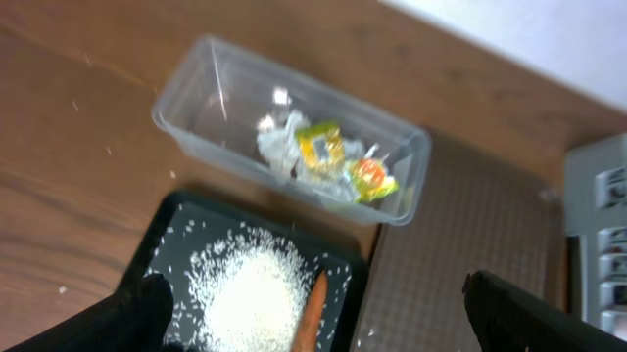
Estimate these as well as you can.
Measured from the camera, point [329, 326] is 41.0 cm away.
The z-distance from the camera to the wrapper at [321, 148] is 40.1 cm.
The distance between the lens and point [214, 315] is 38.5 cm.
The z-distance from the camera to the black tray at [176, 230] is 40.4 cm.
